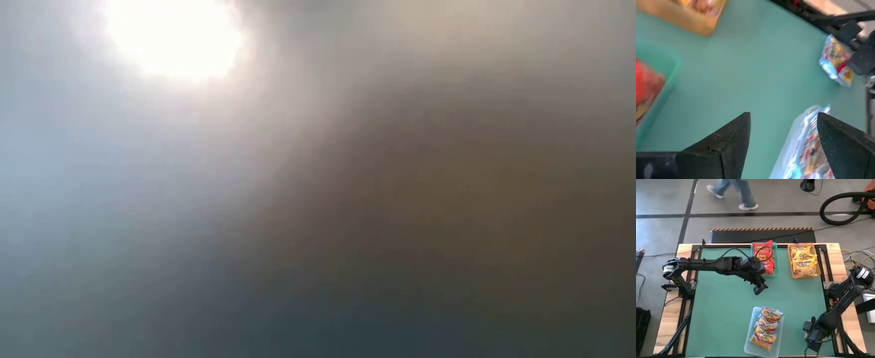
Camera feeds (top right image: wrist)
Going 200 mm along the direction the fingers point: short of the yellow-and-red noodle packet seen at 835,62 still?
Yes.

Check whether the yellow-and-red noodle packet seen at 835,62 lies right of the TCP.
Yes.

